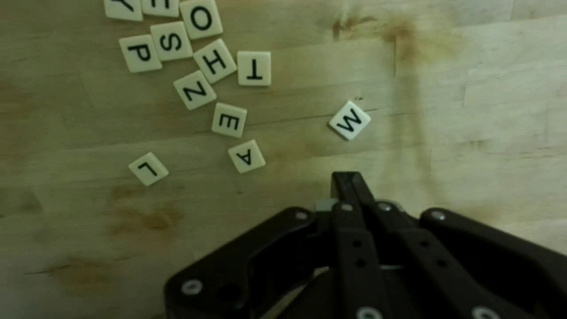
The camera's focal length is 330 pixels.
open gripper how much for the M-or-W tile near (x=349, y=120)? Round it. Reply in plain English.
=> 2 cm wide.
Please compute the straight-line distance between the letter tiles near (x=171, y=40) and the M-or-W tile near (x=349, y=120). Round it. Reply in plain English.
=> They're about 11 cm apart.
